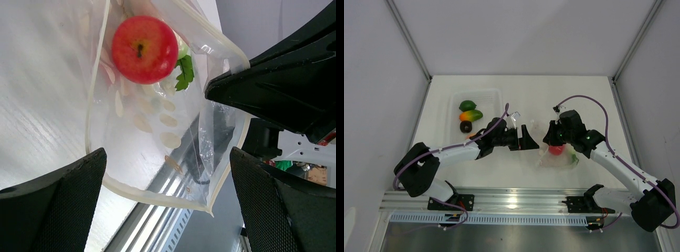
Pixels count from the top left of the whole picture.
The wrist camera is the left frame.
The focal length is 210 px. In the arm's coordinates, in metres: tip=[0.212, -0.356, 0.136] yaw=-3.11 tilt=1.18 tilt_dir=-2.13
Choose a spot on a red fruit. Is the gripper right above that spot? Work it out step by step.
Red fruit: pixel (144, 48)
Where the gripper would land: (74, 144)
Error right in the picture ≈ 0.055 m
Error up in the picture ≈ 0.109 m
Picture right, in the arm's axes = (cos(yaw), sin(yaw)) = (cos(-3.11), sin(-3.11)) = (-1.000, -0.032)
Picture up, in the arm's axes = (-sin(yaw), cos(yaw)) = (0.032, -1.000)
Move = error right * picture right + error up * picture up = 0.055 * (-1.000, -0.032) + 0.109 * (0.032, -1.000) = (-0.052, -0.111) m
Target = tip + move = (0.212, -0.356) + (-0.052, -0.111) = (0.160, -0.467) m
Distance to move = sqrt((-0.052)^2 + (-0.111)^2) = 0.123 m
Lined up (within 0.02 m)? 0.123 >= 0.02, so no
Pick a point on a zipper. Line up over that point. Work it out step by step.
Zipper: pixel (91, 95)
Where the gripper would land: (74, 144)
Error right in the picture ≈ 0.020 m
Error up in the picture ≈ 0.055 m
Picture right, in the arm's axes = (cos(yaw), sin(yaw)) = (cos(-3.11), sin(-3.11)) = (-1.000, -0.032)
Picture up, in the arm's axes = (-sin(yaw), cos(yaw)) = (0.032, -1.000)
Move = error right * picture right + error up * picture up = 0.020 * (-1.000, -0.032) + 0.055 * (0.032, -1.000) = (-0.018, -0.056) m
Target = tip + move = (0.212, -0.356) + (-0.018, -0.056) = (0.194, -0.412) m
Distance to move = sqrt((-0.018)^2 + (-0.056)^2) = 0.059 m
Lined up already (within 0.02 m)? 0.059 >= 0.02, so no
